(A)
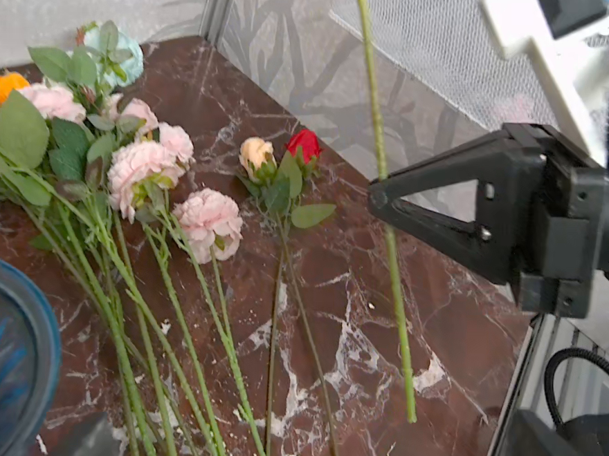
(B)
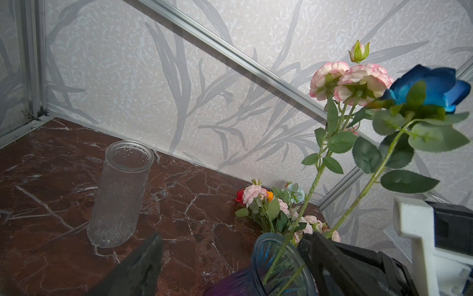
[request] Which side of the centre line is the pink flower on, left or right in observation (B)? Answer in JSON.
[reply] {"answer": "right"}
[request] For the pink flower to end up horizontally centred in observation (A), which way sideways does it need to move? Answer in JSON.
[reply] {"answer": "right"}
